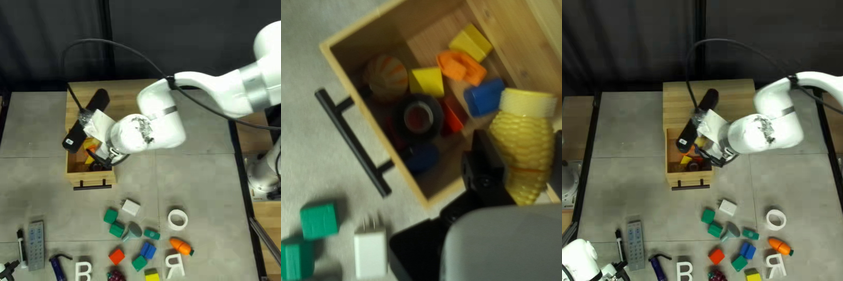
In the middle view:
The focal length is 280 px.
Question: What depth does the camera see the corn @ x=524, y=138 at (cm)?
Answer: approximately 14.6 centimetres

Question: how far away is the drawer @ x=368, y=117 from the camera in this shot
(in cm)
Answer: approximately 22.2 centimetres

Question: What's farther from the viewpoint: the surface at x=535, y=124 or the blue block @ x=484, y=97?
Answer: the blue block @ x=484, y=97

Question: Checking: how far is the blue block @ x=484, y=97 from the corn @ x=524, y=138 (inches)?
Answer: approximately 7.7 inches

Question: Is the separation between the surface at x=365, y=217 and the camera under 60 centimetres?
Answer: yep

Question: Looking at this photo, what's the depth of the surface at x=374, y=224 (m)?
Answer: approximately 0.366 metres

